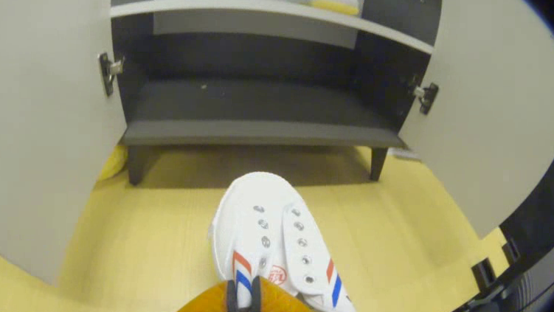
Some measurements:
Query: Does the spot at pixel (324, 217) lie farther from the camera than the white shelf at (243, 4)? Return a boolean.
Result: true
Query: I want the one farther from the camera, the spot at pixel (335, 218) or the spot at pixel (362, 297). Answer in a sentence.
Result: Between the spot at pixel (362, 297) and the spot at pixel (335, 218), the one that lies farther from the camera is the spot at pixel (335, 218).
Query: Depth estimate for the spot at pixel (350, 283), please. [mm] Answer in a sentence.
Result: From the lens, the spot at pixel (350, 283) is about 258 mm away.
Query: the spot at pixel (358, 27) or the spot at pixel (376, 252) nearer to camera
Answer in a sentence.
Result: In the comparison between the spot at pixel (358, 27) and the spot at pixel (376, 252), the closer to the camera is the spot at pixel (358, 27).
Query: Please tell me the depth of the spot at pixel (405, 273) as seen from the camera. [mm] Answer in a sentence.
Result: The z-distance from the camera to the spot at pixel (405, 273) is 273 mm.
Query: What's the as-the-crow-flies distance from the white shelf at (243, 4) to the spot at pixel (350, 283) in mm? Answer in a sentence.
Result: The white shelf at (243, 4) and the spot at pixel (350, 283) are 397 mm apart.
